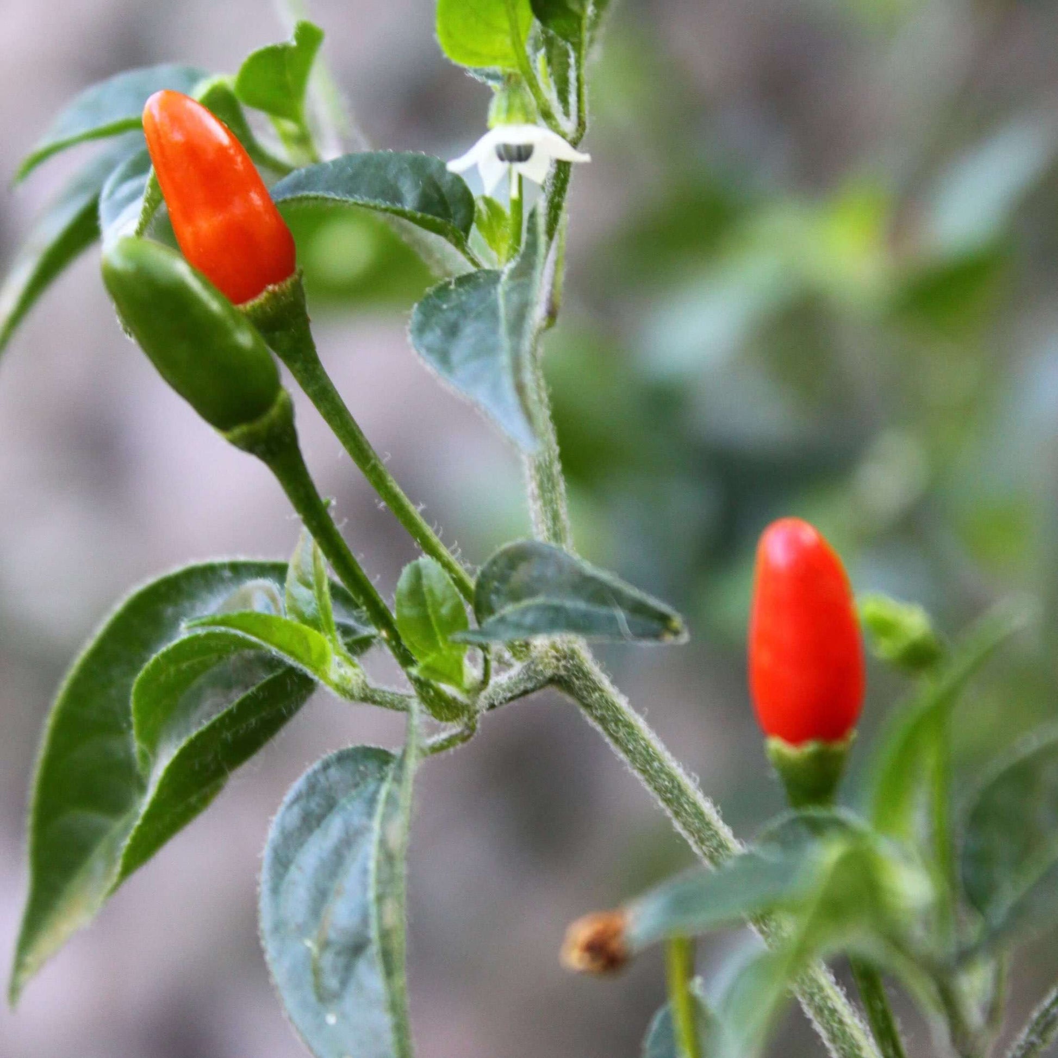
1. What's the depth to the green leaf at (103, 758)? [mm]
~156mm
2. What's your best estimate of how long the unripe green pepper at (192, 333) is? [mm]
~14mm
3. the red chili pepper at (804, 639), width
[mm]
~7mm
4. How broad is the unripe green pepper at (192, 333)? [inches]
~0.2in
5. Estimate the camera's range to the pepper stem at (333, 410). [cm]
~13.2cm
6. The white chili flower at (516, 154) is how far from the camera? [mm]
~131mm
